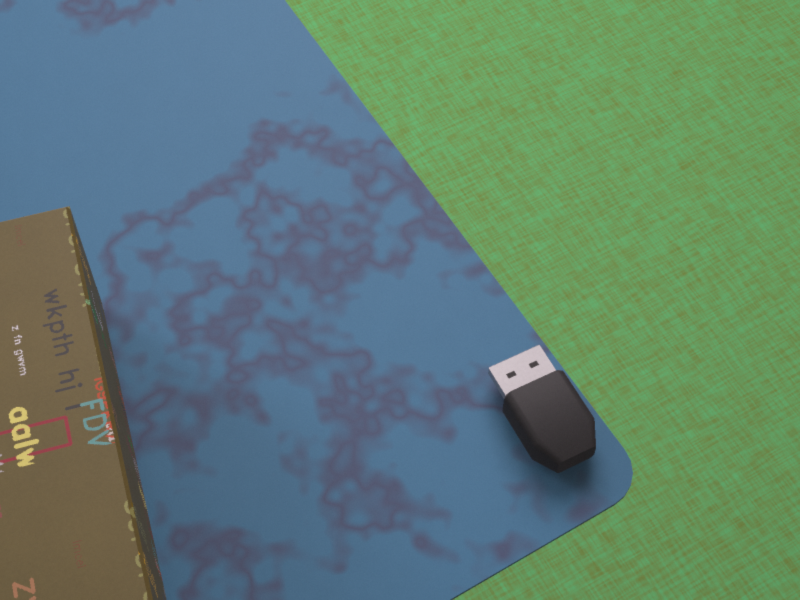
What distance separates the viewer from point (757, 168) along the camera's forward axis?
4.310 feet

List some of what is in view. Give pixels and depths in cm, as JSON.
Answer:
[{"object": "plug", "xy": [545, 410], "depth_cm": 32.1}]

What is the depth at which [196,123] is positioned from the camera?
377mm

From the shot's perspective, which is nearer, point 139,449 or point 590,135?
point 139,449

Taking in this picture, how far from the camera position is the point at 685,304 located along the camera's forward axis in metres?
1.232

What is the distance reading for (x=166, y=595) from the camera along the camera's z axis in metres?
0.306

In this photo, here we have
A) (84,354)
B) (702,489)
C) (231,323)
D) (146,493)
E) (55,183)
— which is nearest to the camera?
(84,354)

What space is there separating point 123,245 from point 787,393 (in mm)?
927

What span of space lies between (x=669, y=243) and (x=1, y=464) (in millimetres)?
1048

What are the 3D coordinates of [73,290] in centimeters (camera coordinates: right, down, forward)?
(-7.0, -0.2, 29.7)

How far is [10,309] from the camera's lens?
29.5 centimetres

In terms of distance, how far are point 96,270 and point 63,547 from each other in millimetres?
103

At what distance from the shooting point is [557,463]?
31.6cm

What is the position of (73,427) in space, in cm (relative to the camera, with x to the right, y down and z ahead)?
(-6.6, 2.6, 28.0)

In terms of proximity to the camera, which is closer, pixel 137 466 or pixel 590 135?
pixel 137 466

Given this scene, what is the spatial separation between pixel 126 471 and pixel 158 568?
36mm

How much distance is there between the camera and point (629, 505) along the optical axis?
3.705 ft

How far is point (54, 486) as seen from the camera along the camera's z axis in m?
0.273
